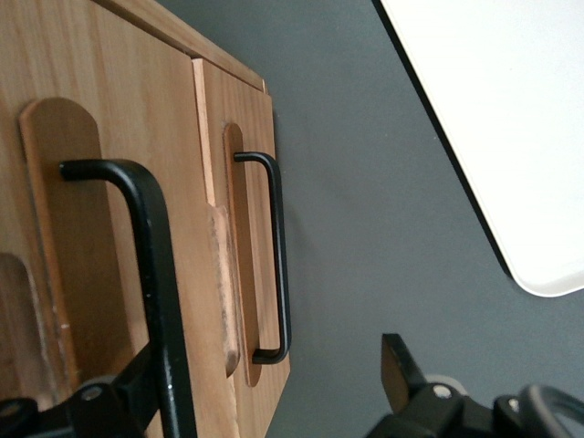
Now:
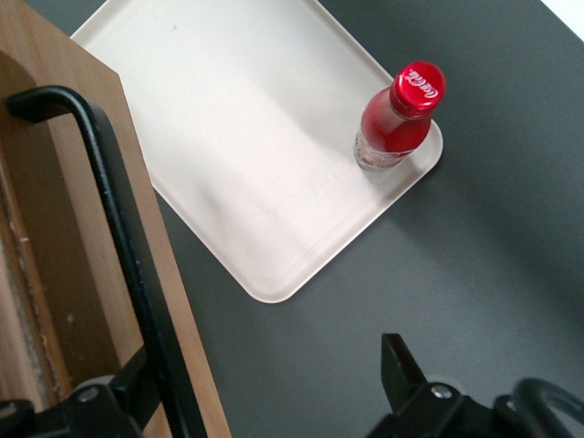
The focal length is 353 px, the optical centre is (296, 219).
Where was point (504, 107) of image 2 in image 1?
out of view
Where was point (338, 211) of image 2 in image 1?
out of view
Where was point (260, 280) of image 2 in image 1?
[525, 267]
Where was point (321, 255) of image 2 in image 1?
out of view
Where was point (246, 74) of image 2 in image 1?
out of view
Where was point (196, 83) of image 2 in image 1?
[540, 15]
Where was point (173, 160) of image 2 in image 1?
[474, 107]
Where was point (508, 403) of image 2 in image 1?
on the gripper
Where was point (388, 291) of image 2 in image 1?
out of view
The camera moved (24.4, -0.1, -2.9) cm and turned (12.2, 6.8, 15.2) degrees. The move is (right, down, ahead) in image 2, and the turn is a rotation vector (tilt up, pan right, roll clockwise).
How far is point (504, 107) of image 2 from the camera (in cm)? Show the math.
In image 1: out of view, so can't triangulate
Estimated depth ≈ 37.0 cm
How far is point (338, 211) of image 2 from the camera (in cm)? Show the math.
In image 1: out of view, so can't triangulate
Estimated depth ≈ 38.7 cm
